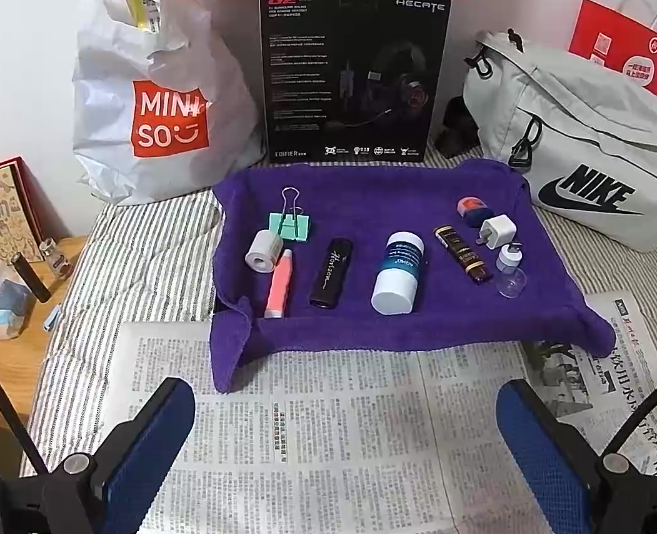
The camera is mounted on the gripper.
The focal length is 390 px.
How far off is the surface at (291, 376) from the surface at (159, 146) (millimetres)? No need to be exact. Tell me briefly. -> It comes to 272 mm.
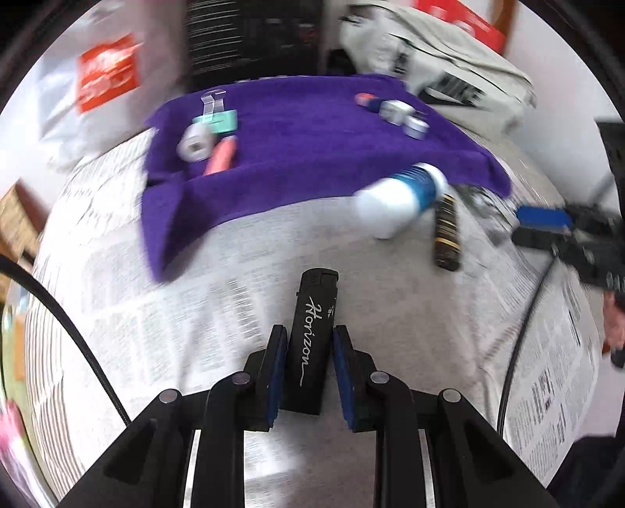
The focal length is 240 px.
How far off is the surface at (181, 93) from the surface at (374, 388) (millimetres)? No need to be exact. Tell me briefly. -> It comes to 415 mm.
